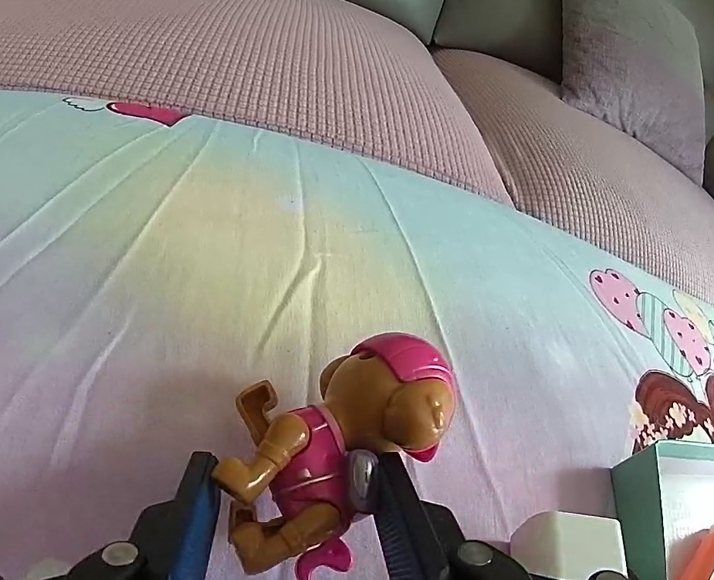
Q1. Is the camera closer to the spot at (440,232) than to the spot at (101,436)?
A1. No

Q2. Estimate the distance between the camera and the spot at (96,134). (in metres)
A2. 0.222 metres

Q3. The spot at (313,386) or the spot at (171,180), which one's closer?
A3. The spot at (313,386)

Q4. Distance of the spot at (193,146) from the lens in metres?
A4. 0.240 metres

Q5. Range to the spot at (384,139) in metres?
A5. 0.354 metres

